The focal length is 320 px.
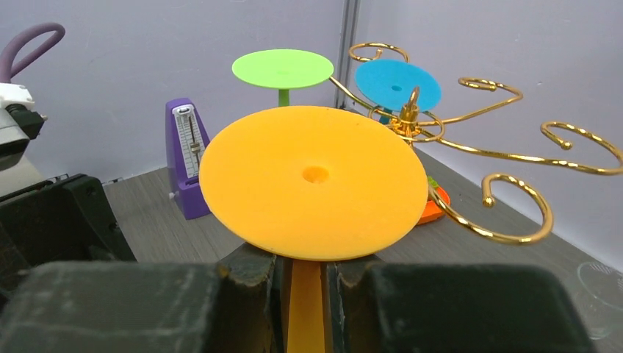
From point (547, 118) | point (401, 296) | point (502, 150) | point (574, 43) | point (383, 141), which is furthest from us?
point (502, 150)

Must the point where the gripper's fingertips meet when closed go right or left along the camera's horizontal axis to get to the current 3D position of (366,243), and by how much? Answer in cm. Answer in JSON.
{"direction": "right", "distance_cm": 1.8}

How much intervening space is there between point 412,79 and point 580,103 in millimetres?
436

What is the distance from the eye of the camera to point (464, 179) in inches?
27.97

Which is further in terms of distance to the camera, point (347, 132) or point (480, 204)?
point (480, 204)

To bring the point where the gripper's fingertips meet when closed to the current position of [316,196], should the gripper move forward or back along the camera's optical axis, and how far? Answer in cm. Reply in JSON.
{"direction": "back", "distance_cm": 5.2}

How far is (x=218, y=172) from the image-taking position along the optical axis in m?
0.098

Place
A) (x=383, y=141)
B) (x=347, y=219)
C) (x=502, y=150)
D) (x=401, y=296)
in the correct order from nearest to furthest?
1. (x=401, y=296)
2. (x=347, y=219)
3. (x=383, y=141)
4. (x=502, y=150)

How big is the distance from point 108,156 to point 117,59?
21.0 centimetres

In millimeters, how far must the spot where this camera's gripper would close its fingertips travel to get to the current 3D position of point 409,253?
444

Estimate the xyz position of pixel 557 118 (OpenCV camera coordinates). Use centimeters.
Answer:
(43.1, -10.5, 55.4)

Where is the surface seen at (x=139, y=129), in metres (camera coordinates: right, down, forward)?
(-0.381, -0.105, 0.693)

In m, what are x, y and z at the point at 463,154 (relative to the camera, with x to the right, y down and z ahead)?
(0.345, -0.054, 0.727)

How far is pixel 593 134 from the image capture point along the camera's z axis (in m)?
0.518

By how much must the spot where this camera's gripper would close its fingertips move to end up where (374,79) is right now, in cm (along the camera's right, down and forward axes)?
(5.5, -10.0, 12.2)

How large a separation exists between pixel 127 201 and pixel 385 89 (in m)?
0.550

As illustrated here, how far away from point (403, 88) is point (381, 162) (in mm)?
181

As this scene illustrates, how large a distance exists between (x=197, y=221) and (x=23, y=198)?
0.380m

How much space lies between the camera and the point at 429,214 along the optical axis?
58.6 centimetres

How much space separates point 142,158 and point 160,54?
0.788 ft

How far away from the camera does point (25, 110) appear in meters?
0.197

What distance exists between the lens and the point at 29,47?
51.4cm

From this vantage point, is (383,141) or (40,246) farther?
(40,246)

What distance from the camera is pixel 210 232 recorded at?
0.555 meters

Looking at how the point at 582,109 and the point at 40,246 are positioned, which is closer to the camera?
the point at 40,246

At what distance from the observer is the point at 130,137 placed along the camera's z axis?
2.262 feet

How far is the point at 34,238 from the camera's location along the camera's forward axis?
20.4cm
